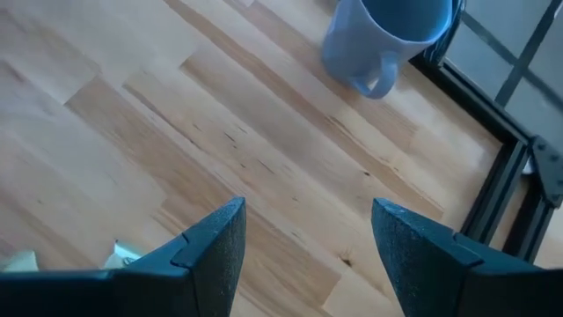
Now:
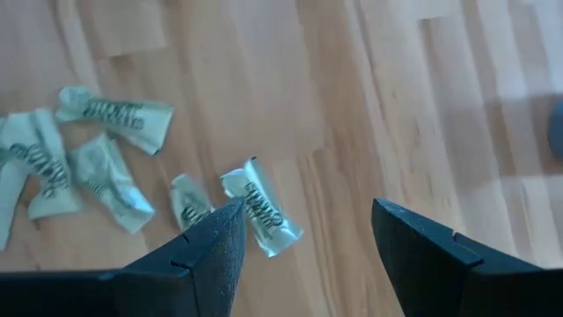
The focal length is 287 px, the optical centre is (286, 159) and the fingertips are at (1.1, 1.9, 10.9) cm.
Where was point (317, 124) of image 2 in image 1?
[150, 184]
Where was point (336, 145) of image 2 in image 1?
[175, 188]
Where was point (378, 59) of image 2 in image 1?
[168, 111]
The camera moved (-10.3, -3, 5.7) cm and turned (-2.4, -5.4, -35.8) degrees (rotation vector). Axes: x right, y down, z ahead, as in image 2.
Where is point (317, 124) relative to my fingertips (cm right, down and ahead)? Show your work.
Match in image 1: (150, 184)
Lens distortion: small
With the camera's turn undone = (150, 184) rotated by (2.4, 5.4, 35.8) degrees = (194, 99)
Shift in x = 194 - 317 = -123 px
Pixels from centre = 194 - 286 = -92 px
Depth = (focal length × move right - pixels from centre × move ahead) / shift = (287 × (-10.3) - (-92) × 5.7) / (-123) = (-2956.1 - (-524.4)) / (-123) = -2431.7 / (-123) = 19.8 cm
Right of the camera = (x - centre x) × depth / focal length = (317 - 286) × 19.8 / 287 = 2.1 cm
Down from the camera = (y - centre y) × depth / focal length = (124 - 159) × 19.8 / 287 = -2.4 cm
Offset = (right, down, depth) - fingertips = (2.1, -2.4, 19.8) - (1.1, 1.9, 10.9) = (1.0, -4.3, 8.9) cm
If I closed now, would that point be between the fingertips? no
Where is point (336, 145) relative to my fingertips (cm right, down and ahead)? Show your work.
Match in image 1: (175, 188)
Lens distortion: small
With the camera's turn undone = (175, 188) rotated by (2.4, 5.4, 35.8) degrees = (211, 116)
Shift in x = 211 - 336 = -125 px
Pixels from centre = 211 - 286 = -75 px
Depth = (focal length × move right - pixels from centre × move ahead) / shift = (287 × (-10.3) - (-75) × 5.7) / (-125) = (-2956.1 - (-427.5)) / (-125) = -2528.6 / (-125) = 20.2 cm
Right of the camera = (x - centre x) × depth / focal length = (336 - 286) × 20.2 / 287 = 3.5 cm
Down from the camera = (y - centre y) × depth / focal length = (145 - 159) × 20.2 / 287 = -1.0 cm
Offset = (right, down, depth) - fingertips = (3.5, -1.0, 20.2) - (1.1, 1.9, 10.9) = (2.4, -2.9, 9.3) cm
If I closed now, would that point be between the fingertips? no
